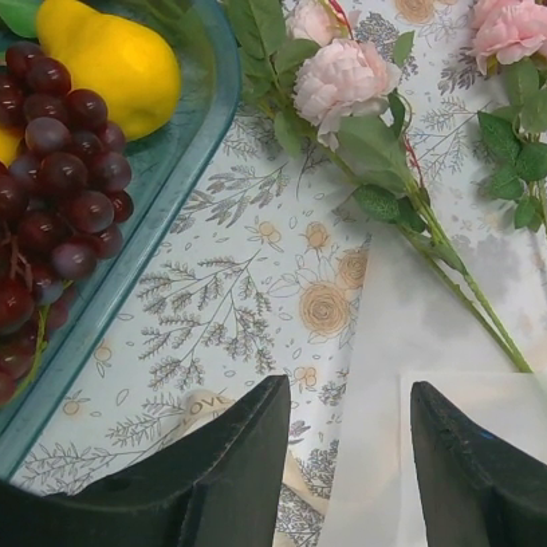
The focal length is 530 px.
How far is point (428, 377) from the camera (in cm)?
41.3
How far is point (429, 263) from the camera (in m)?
0.429
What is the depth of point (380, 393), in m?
0.400
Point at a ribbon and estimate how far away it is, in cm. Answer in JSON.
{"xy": [207, 405], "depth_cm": 34.6}
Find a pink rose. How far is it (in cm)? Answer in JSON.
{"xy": [346, 81], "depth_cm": 33.3}
